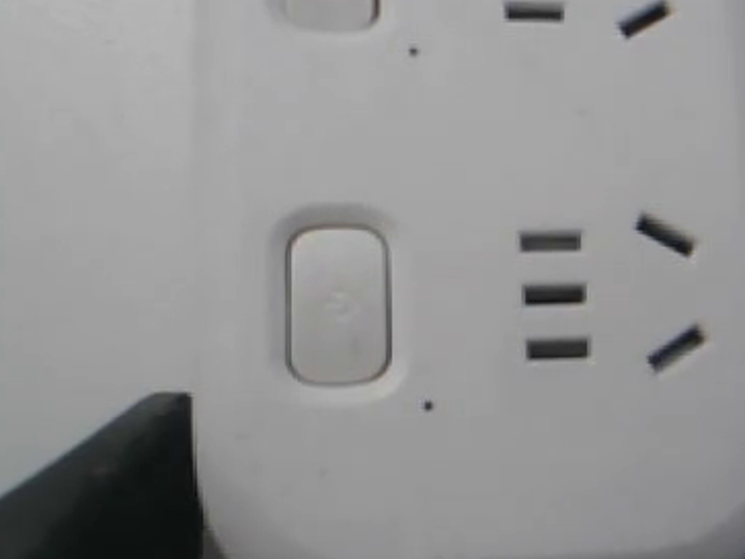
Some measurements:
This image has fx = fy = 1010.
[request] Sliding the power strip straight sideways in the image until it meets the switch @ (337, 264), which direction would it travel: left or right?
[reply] left
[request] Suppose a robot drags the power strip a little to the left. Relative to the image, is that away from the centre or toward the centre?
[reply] toward the centre
